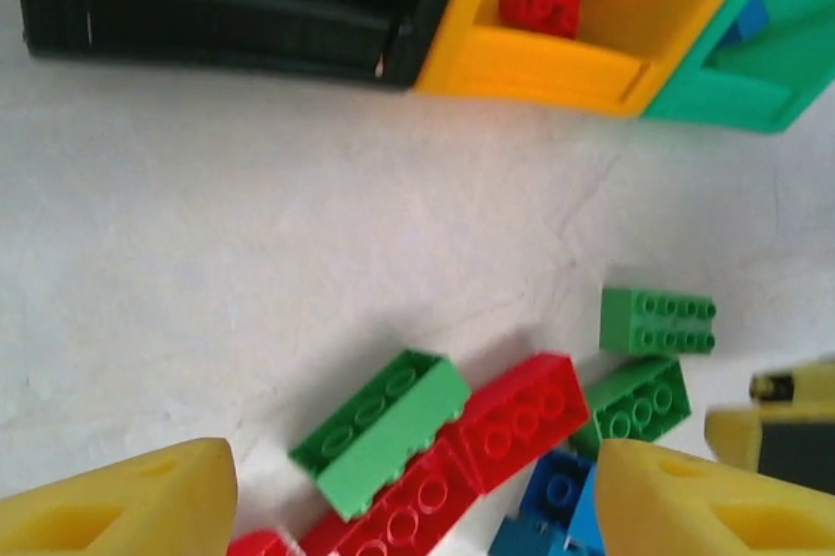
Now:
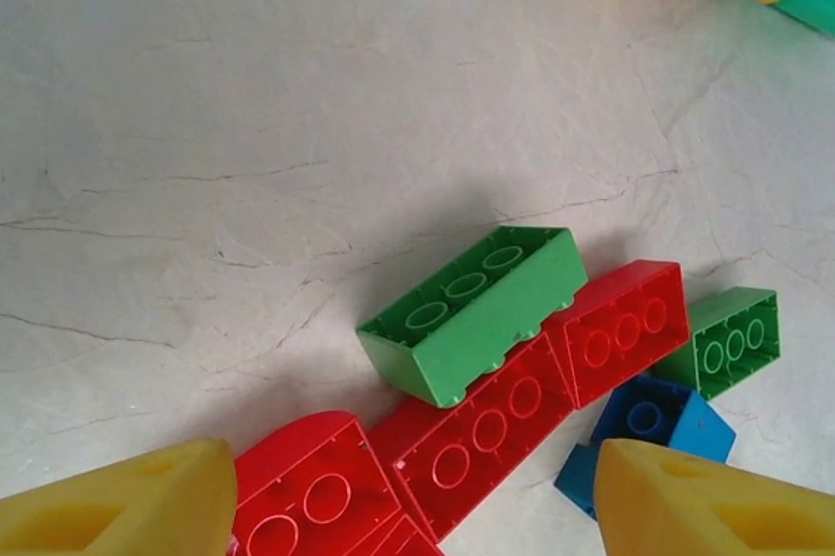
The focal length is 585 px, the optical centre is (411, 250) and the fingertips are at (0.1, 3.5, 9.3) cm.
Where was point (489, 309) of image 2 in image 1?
[381, 435]
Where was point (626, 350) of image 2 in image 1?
[527, 438]
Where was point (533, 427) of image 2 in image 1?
[442, 518]
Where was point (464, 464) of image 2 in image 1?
out of view
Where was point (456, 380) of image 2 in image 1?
[357, 496]
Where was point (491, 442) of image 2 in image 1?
[405, 536]
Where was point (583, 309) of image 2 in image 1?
[477, 413]
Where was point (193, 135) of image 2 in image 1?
[137, 331]
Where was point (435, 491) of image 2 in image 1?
out of view
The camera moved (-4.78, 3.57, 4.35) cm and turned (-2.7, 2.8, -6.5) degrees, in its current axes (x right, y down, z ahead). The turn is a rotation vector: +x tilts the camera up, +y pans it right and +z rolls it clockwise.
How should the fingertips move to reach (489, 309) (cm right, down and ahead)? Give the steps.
Match in image 1: (381, 435)
Lens distortion: small
Corrected for the turn = (381, 435) rotated by (2.7, -2.8, 6.5) degrees = (334, 400)
Disparity in x = 334 - 489 = -155 px
Pixels from centre = 334 - 411 = -77 px
Depth = (focal length * move right - pixels from centre * move ahead) / disparity = (585 * (-4.78) - (-77) * 4.35) / (-155) = (-2796.3 - (-334.95)) / (-155) = -2461.35 / (-155) = 15.9 cm
Right of the camera = (x - centre x) * depth / focal length = (489 - 411) * 15.9 / 585 = 2.1 cm
Down from the camera = (y - centre y) * depth / focal length = (309 - 250) * 15.9 / 585 = 1.6 cm
From the fingertips = (right, down, depth) - fingertips = (2.1, 1.6, 15.9) - (0.1, 3.5, 9.3) = (2.0, -1.9, 6.6) cm
Would the fingertips close on that exact spot? no
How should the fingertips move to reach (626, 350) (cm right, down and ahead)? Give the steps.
Match in image 1: (527, 438)
Lens distortion: small
Corrected for the turn = (527, 438) rotated by (2.7, -2.8, 6.5) degrees = (476, 417)
Disparity in x = 476 - 626 = -150 px
Pixels from centre = 476 - 411 = 65 px
Depth = (focal length * move right - pixels from centre * move ahead) / disparity = (585 * (-4.78) - 65 * 4.35) / (-150) = (-2796.3 - 282.75) / (-150) = -3079.05 / (-150) = 20.5 cm
Right of the camera = (x - centre x) * depth / focal length = (626 - 411) * 20.5 / 585 = 7.5 cm
Down from the camera = (y - centre y) * depth / focal length = (350 - 250) * 20.5 / 585 = 3.5 cm
From the fingertips = (right, down, depth) - fingertips = (7.5, 3.5, 20.5) - (0.1, 3.5, 9.3) = (7.4, 0.0, 11.2) cm
Would the fingertips close on that exact spot? no
